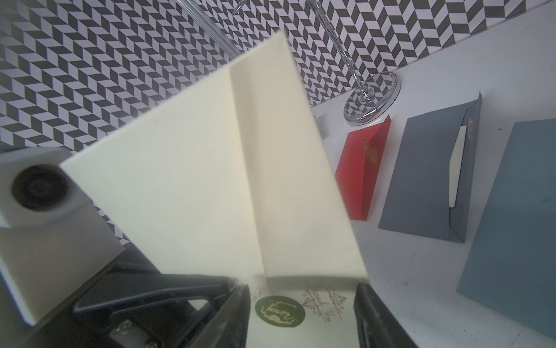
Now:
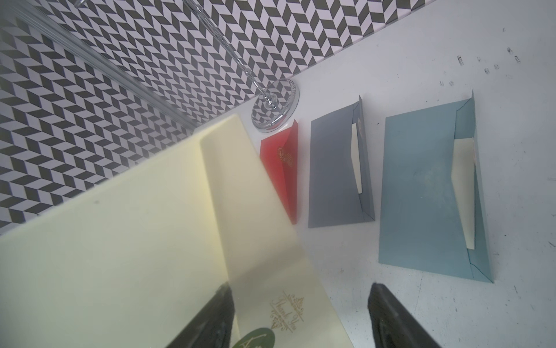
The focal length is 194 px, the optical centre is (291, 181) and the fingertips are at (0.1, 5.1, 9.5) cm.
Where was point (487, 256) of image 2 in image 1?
out of view
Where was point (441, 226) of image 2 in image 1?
out of view
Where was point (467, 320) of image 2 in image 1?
out of view
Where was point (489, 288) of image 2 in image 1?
out of view
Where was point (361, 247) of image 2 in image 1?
[437, 267]
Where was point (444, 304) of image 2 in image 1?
out of view
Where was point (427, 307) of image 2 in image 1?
out of view
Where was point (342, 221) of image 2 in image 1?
[419, 232]
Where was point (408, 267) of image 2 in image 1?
[497, 311]
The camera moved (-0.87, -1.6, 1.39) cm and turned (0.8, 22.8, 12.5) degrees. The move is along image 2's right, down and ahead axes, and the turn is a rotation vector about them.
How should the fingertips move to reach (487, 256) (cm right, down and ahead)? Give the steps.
Same point in image 1: out of view, so can't triangulate
Depth ~ 19.9 cm
Right of the camera ~ 20.1 cm
Down from the camera ~ 7.1 cm
Offset = (right, down, depth) - fingertips = (20.1, 7.1, 19.9) - (0.1, 5.1, 9.5) = (20.0, 2.0, 10.4) cm
If I closed now, would that point be between the fingertips? no
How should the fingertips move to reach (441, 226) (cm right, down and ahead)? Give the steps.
Same point in image 1: out of view, so can't triangulate
Depth ~ 23.1 cm
Right of the camera ~ 17.8 cm
Down from the camera ~ 5.0 cm
Offset = (right, down, depth) - fingertips = (17.8, 5.0, 23.1) - (0.1, 5.1, 9.5) = (17.7, -0.1, 13.6) cm
If I closed now, would that point be between the fingertips? no
